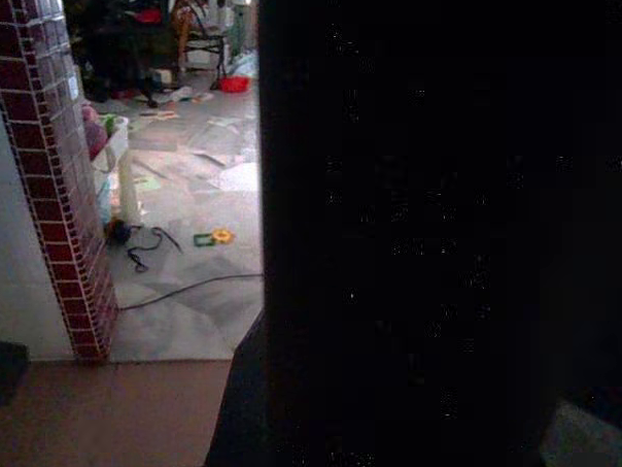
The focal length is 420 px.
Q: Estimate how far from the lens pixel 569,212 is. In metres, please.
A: ~0.057 metres.
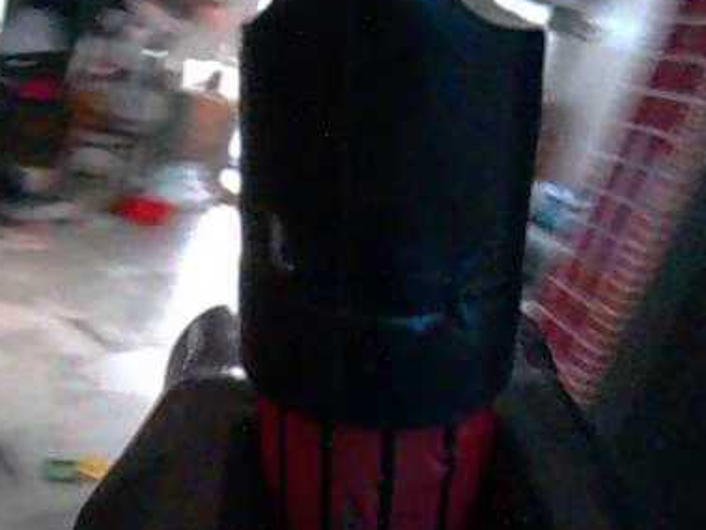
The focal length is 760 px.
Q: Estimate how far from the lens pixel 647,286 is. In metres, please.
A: ~1.059 metres.
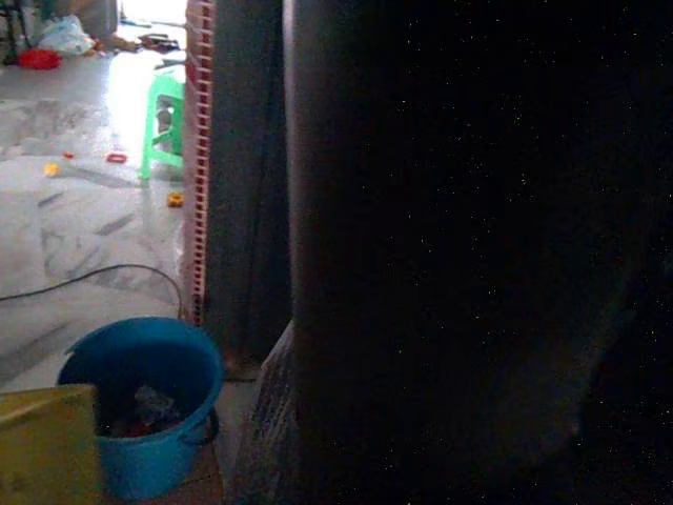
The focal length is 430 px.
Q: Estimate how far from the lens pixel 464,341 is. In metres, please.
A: ~0.064 metres.
